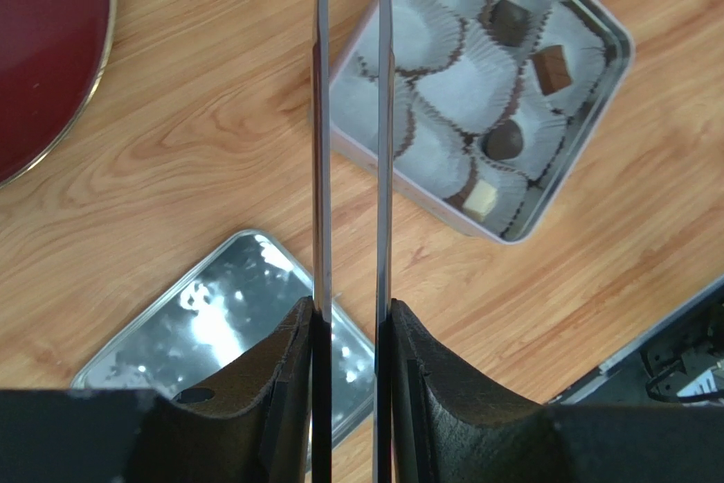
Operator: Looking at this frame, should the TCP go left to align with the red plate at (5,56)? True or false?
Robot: true
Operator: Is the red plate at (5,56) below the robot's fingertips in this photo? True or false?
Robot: false
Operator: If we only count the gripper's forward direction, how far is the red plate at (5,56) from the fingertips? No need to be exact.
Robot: 0.19 meters
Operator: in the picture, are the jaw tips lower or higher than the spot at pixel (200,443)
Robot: higher
